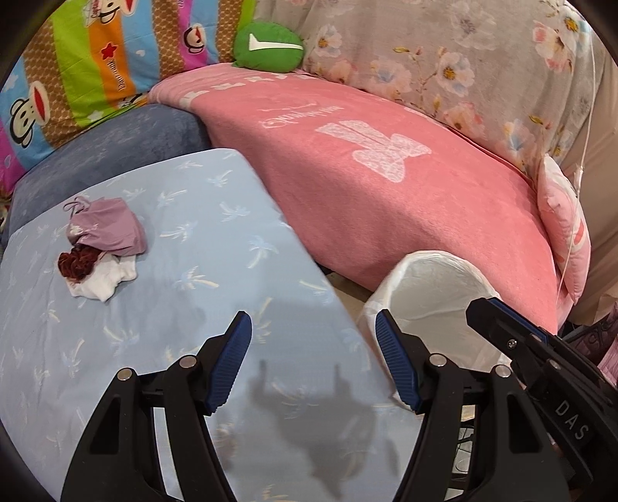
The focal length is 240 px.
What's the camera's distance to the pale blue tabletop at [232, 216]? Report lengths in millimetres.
327
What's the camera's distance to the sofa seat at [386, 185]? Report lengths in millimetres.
378
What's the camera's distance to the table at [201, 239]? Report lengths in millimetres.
292
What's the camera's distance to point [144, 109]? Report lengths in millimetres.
603
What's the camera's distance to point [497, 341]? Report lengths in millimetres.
92
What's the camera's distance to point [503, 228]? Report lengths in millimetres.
387
